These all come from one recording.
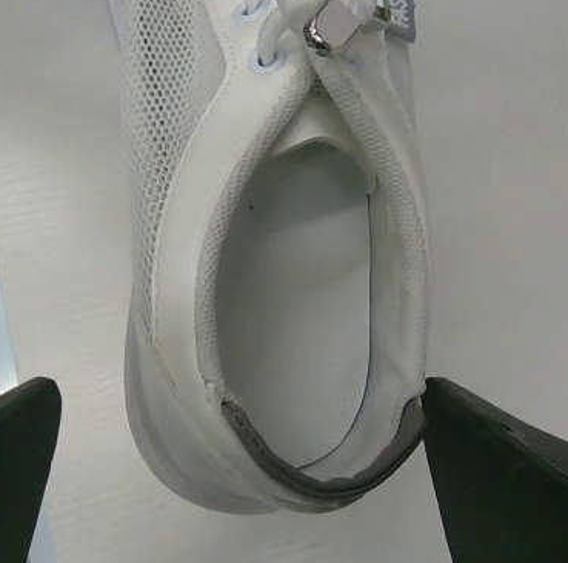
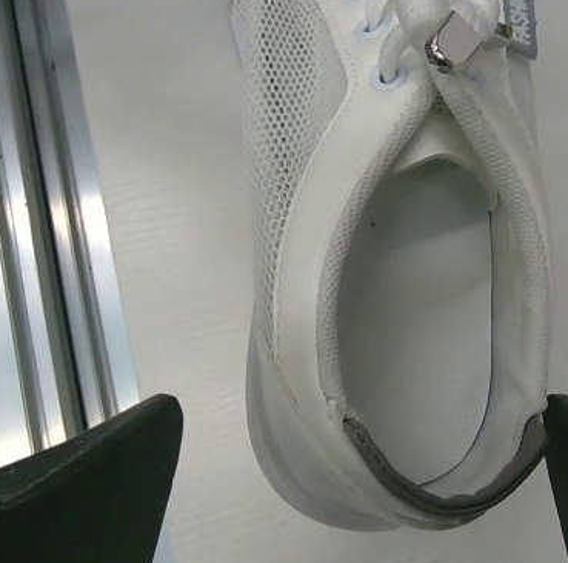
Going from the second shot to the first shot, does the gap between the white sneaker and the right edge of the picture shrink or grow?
grow
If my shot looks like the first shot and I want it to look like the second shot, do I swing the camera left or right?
left
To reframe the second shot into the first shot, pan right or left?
right
